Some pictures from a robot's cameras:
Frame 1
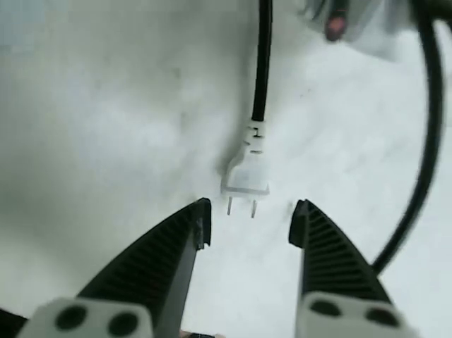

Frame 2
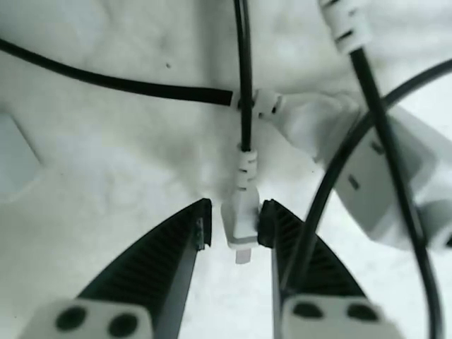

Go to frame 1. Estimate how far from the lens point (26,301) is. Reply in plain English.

Roughly 21.8 centimeters from the viewpoint.

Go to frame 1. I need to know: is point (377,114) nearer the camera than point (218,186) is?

Yes.

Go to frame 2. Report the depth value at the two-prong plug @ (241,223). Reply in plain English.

Close to 12.1 centimeters.

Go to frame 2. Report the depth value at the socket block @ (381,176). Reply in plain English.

Approximately 8.1 centimeters.

